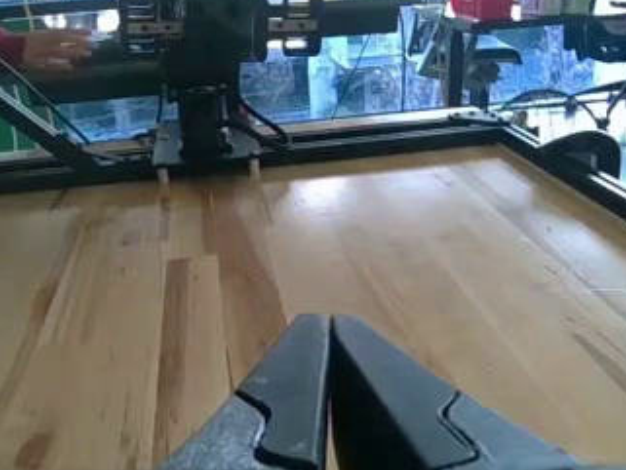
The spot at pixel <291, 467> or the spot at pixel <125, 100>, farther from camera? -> The spot at pixel <125, 100>.
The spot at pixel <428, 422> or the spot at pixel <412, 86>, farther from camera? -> The spot at pixel <412, 86>.
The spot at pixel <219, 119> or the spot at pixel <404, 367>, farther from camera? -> The spot at pixel <219, 119>.
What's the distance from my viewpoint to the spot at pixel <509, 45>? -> 299.3 cm.
